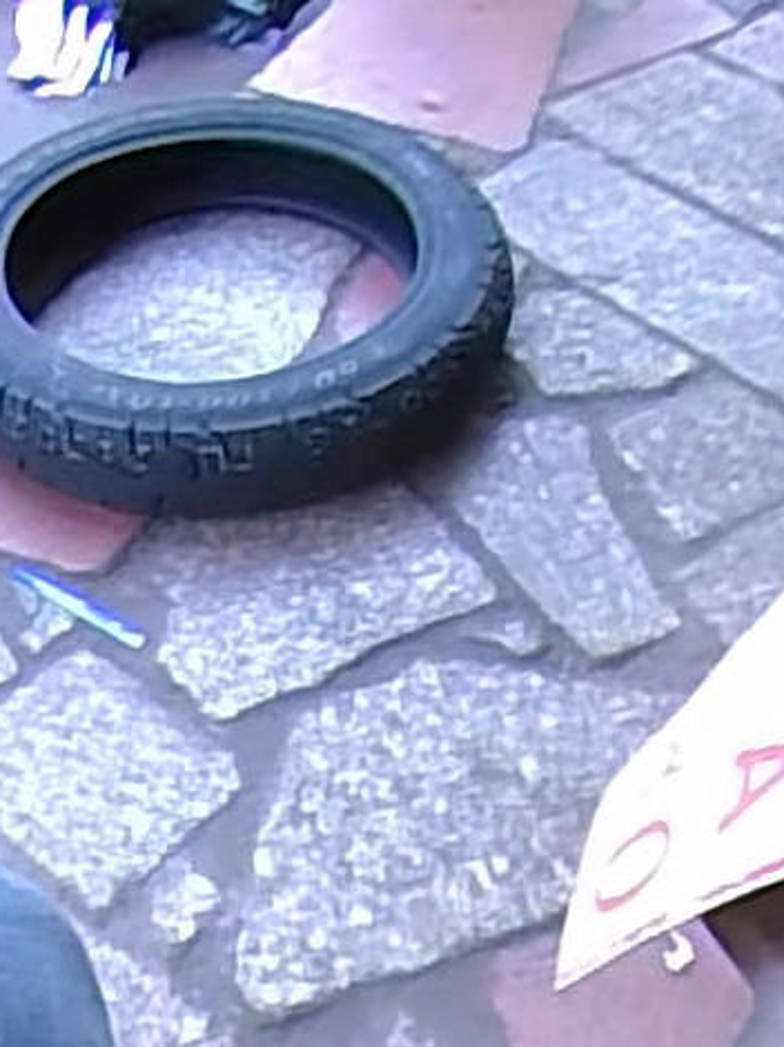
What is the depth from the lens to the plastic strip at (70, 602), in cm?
79.8
